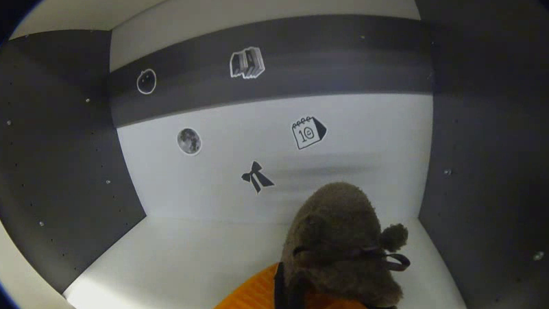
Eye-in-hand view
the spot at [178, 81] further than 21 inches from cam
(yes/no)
No
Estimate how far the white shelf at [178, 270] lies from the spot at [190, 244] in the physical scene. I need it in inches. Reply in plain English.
Looks like 2.2 inches.
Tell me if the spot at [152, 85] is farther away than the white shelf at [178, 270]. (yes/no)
Yes
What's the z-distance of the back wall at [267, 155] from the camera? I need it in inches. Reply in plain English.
The back wall at [267, 155] sits about 11.1 inches away.
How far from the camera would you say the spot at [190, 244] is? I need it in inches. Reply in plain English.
About 10.6 inches from the camera.
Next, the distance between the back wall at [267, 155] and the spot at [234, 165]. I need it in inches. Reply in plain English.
~2.0 inches
